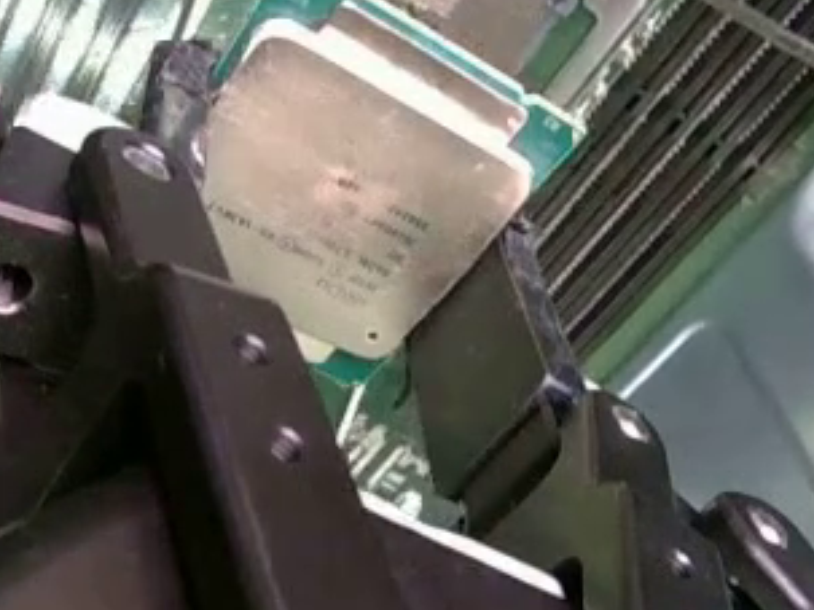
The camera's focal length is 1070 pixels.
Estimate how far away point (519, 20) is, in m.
0.198
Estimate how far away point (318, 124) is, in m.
0.138
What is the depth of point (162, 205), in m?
0.108
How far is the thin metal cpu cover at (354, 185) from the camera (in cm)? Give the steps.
Real size: about 4.3 cm
Endpoints: (218, 102), (474, 259)
Apparent size = sqrt((474 - 218)^2 + (259 - 102)^2) = 300 px
Distance from the camera = focal length * real size / apparent size = 1070 * 4.3 / 300 = 15.3 cm
